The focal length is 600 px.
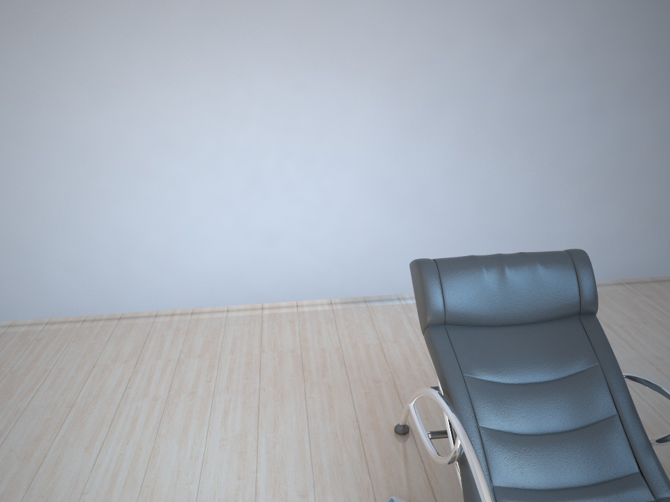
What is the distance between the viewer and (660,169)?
14.1 feet

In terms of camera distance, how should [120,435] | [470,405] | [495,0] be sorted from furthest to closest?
1. [495,0]
2. [120,435]
3. [470,405]

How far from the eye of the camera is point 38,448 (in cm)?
292

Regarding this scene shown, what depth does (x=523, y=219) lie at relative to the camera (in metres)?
4.31

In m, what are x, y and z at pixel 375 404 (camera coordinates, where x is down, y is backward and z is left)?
(0.81, -3.17, -0.21)

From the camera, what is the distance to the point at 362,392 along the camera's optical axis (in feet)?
10.8

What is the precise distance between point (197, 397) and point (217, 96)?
6.10 ft

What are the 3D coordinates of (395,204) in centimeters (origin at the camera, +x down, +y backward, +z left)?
(-33, -418, -42)

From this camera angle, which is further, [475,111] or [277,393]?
[475,111]

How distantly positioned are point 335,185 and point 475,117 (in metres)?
1.04

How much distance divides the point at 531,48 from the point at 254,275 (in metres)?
2.40

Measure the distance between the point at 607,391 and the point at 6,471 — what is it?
103 inches

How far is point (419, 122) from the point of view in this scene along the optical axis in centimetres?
400

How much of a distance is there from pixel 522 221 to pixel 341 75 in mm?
1656

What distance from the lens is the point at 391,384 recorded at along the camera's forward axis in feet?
11.0

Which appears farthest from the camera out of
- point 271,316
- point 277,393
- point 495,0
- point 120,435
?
point 271,316

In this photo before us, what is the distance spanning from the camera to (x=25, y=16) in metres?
3.57

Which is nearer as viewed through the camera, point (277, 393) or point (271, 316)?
point (277, 393)

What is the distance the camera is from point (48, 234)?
401 centimetres

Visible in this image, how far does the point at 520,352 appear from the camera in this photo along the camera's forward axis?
236 cm

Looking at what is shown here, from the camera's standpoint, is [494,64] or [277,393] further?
[494,64]

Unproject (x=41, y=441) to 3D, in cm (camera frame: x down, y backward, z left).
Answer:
(94, -297, 144)

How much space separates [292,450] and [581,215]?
108 inches
